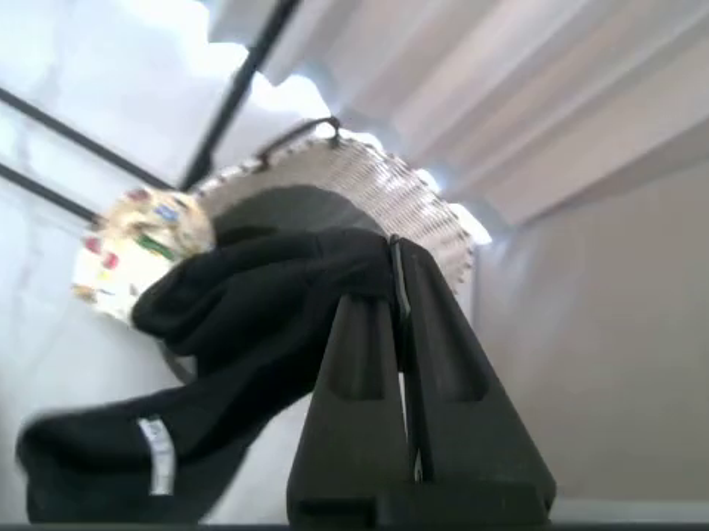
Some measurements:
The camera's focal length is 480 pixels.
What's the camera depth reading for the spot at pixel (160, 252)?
50.3cm.
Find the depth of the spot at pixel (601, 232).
It's about 125.2cm away.
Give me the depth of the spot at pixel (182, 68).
It's about 116.3cm away.
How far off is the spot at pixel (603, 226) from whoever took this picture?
Approximately 125.6cm.
